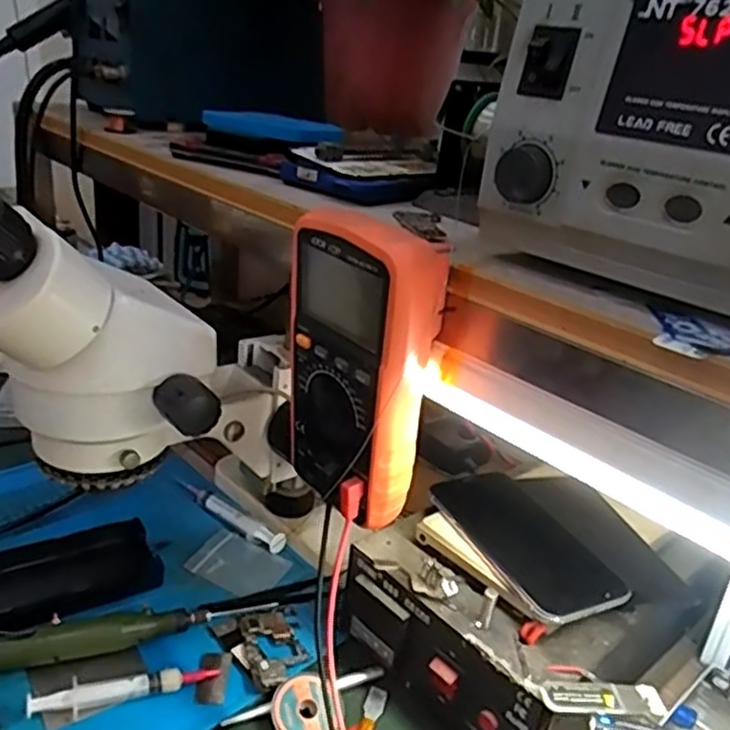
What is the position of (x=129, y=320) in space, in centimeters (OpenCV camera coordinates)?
(-13.8, -2.6, 40.5)

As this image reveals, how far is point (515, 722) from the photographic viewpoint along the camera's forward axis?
0.396 metres

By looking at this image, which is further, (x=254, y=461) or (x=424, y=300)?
(x=254, y=461)

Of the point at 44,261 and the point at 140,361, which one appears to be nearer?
the point at 44,261

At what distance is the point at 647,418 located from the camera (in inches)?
12.39

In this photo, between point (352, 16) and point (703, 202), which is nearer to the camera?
point (703, 202)

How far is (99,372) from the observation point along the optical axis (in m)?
0.408

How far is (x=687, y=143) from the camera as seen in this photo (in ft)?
0.939

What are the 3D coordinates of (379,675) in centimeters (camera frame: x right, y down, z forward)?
(1.0, 21.5, 48.2)

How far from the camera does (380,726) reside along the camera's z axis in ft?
1.474

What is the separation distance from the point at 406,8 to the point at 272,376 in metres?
0.356

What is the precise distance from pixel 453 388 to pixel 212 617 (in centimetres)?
25.7

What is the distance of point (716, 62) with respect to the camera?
0.279m

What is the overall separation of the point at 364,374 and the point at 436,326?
0.154 feet

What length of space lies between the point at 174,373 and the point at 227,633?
0.201 m

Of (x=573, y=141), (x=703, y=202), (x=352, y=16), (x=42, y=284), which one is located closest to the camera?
(x=703, y=202)

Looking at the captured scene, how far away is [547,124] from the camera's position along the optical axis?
334 mm

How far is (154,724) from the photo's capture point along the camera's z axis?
430mm

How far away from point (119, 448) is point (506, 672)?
0.888 ft

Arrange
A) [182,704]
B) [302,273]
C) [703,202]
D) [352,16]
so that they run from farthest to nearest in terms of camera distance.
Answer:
1. [352,16]
2. [182,704]
3. [302,273]
4. [703,202]

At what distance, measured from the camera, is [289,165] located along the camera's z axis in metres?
0.515

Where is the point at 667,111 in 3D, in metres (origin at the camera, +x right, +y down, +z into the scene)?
(0.127, -0.106, 0.291)

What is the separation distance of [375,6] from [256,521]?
468 millimetres
